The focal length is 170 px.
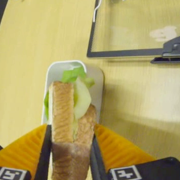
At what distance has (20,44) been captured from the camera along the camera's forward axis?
0.357 m

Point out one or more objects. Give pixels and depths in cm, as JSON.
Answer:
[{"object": "toasted lettuce sandwich", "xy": [70, 119], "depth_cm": 11.6}]

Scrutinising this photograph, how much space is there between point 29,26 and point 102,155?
348 millimetres

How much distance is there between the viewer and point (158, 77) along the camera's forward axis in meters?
0.174

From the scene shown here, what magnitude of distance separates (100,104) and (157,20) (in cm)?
13.5

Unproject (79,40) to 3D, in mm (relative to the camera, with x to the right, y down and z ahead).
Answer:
(-16, -85, 245)

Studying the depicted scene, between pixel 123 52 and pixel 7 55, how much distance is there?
345 millimetres

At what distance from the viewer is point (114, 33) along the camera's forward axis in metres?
0.205

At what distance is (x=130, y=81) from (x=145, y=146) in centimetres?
8.9

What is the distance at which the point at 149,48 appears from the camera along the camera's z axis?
0.180m

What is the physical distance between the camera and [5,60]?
0.402m

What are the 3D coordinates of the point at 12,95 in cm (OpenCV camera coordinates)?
(-17.8, 1.9, 36.3)

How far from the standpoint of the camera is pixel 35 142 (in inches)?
4.42

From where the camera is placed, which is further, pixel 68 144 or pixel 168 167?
pixel 68 144

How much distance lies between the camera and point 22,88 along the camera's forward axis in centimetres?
33.6

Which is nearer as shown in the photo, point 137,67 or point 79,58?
point 137,67

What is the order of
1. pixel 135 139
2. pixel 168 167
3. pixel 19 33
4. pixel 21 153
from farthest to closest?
pixel 19 33, pixel 135 139, pixel 21 153, pixel 168 167

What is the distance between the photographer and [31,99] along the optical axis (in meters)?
0.314
